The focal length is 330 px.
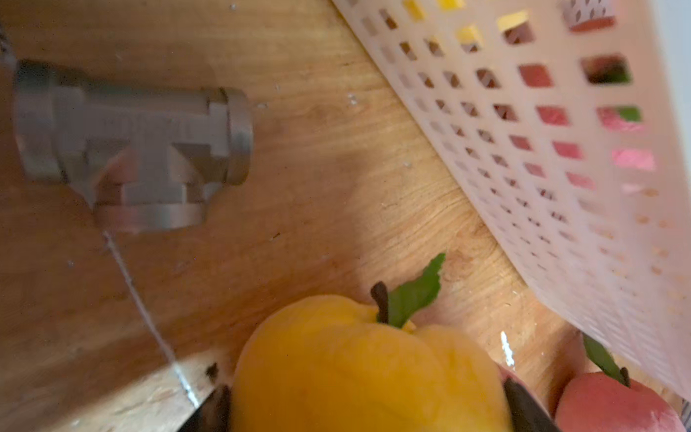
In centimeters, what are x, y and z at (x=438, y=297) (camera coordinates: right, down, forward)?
(4.8, 3.9, 16.9)

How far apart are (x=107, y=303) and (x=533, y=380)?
0.828 ft

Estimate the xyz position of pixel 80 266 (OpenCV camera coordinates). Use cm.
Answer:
(-7.2, 1.3, 9.3)

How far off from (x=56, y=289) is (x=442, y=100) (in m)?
0.125

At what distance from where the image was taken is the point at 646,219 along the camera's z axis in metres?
0.071

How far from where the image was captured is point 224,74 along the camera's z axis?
4.19 inches

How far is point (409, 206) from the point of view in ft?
0.501

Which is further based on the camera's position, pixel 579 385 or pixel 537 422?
pixel 579 385

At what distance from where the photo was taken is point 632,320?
0.121 meters

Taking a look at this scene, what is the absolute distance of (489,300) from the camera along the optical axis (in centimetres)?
19.1

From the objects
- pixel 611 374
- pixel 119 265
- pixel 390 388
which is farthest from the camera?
pixel 611 374

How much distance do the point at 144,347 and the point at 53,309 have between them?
2.5 centimetres

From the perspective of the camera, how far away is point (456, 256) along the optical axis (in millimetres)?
174

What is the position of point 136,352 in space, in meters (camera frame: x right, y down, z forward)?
(-0.062, 0.038, 0.102)

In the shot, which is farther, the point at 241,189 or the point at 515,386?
the point at 241,189

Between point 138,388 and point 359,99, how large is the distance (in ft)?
0.392

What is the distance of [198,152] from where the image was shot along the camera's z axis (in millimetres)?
84

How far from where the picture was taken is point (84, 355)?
9.6 cm

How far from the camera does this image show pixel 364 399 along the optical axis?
2.71 inches

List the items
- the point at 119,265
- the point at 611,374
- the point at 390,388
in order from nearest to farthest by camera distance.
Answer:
the point at 390,388 < the point at 119,265 < the point at 611,374

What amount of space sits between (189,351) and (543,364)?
235 mm

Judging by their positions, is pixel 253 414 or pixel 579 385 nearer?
pixel 253 414

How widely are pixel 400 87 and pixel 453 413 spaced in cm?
10.1
